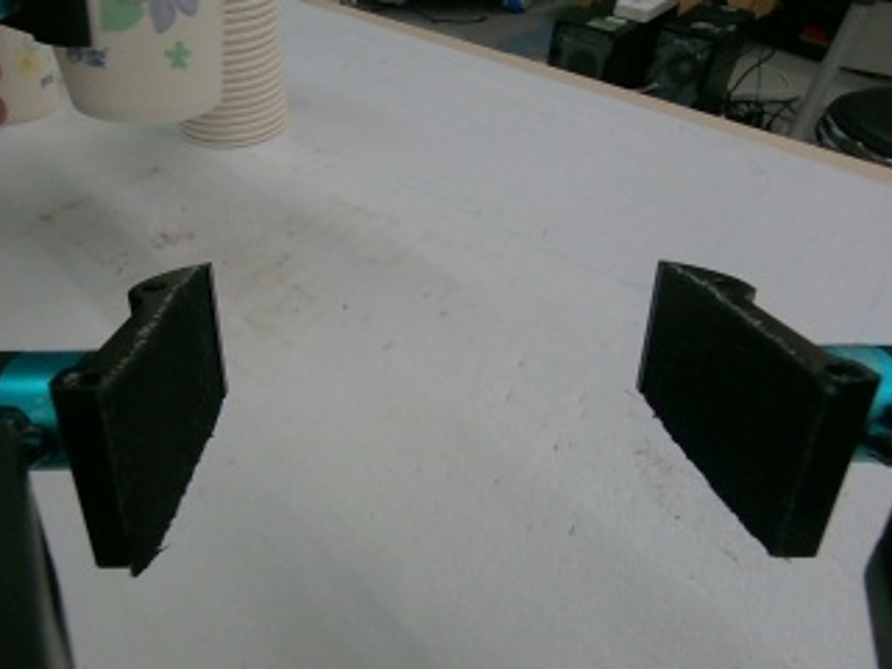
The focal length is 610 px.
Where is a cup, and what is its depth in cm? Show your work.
Position in the image: (143, 76)
Endpoints: (59, 61), (221, 61)
Apparent size = 221 - 59 = 162 px
Physical size ~ 5.1 cm
Distance from the camera = focal length * physical size / apparent size = 610 * 5.1 / 162 = 19.2 cm
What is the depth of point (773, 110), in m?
1.83
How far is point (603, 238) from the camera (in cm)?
31.8
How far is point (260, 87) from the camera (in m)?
0.38
